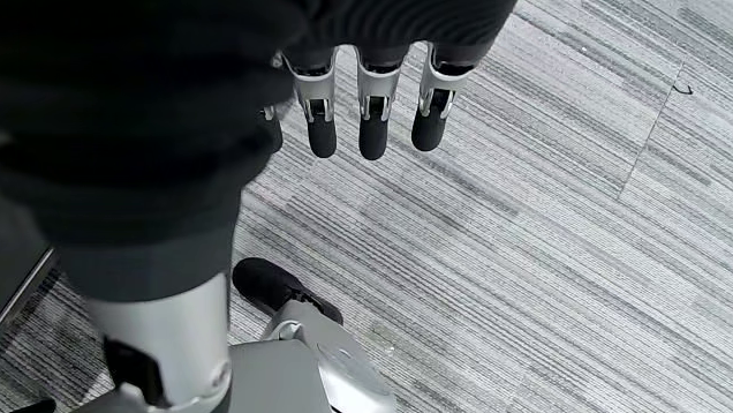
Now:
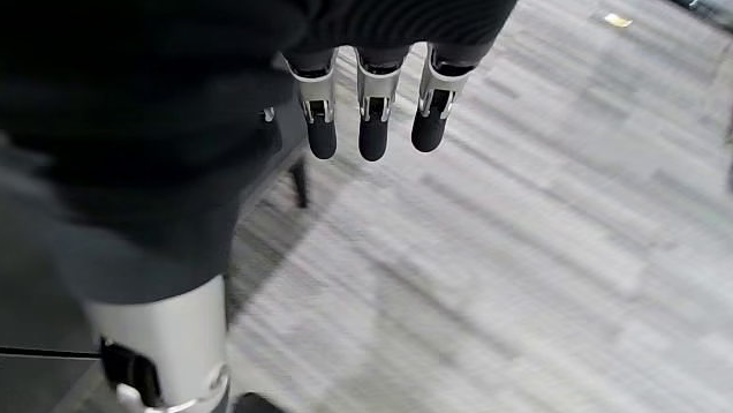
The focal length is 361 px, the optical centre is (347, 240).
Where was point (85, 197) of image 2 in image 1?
on the gripper
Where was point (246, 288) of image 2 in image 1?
hidden
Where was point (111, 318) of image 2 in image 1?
on the gripper
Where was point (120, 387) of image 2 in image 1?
on the gripper
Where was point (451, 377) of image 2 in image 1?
[459, 237]
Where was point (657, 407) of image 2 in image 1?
[665, 255]
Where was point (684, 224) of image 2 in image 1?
[710, 71]
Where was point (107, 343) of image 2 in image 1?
on the gripper
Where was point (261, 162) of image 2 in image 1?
on the gripper
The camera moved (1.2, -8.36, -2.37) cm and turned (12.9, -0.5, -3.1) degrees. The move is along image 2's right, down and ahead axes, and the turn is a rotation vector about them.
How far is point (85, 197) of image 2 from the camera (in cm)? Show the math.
Same point in image 1: it moves with the camera, so can't triangulate
Depth by eye ~ 5.4 cm
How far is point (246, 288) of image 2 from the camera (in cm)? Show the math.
Same point in image 1: hidden, so can't triangulate
Depth by eye ~ 60.9 cm
